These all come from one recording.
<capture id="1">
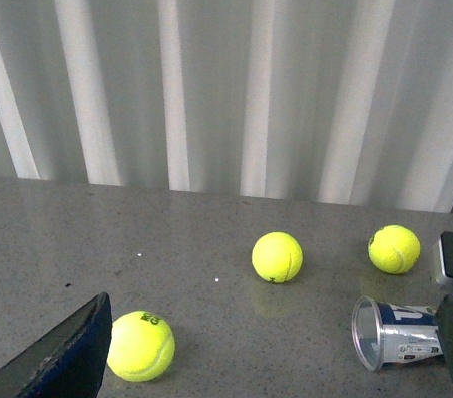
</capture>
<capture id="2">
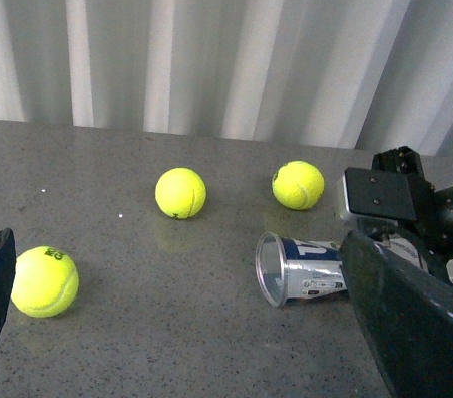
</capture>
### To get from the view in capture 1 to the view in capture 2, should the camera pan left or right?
Right.

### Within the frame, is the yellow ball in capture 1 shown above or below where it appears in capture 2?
Below.

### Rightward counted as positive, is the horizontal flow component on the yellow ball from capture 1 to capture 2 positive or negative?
Negative.

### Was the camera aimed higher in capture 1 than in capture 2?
Yes.

